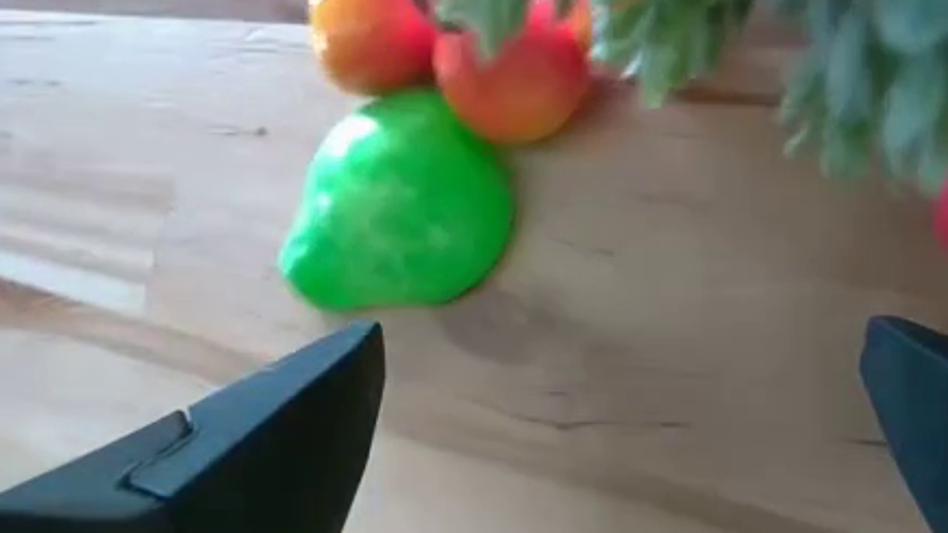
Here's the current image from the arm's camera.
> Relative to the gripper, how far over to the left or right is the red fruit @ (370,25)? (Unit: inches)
2.1 inches to the left.
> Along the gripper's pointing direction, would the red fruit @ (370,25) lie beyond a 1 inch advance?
Yes.
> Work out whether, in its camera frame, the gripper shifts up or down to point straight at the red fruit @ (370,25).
Up.
